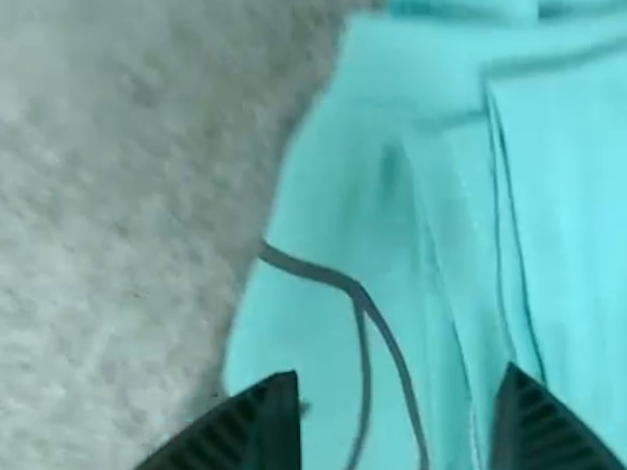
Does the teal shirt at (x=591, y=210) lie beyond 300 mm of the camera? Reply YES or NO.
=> NO
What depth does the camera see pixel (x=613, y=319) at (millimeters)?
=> 151 mm
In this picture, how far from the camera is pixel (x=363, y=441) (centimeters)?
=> 17.9 cm
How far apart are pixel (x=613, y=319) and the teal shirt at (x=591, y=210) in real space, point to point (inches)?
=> 1.0 in
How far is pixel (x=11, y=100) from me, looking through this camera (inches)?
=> 7.8 in
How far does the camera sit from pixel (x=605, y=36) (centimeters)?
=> 15.0 cm
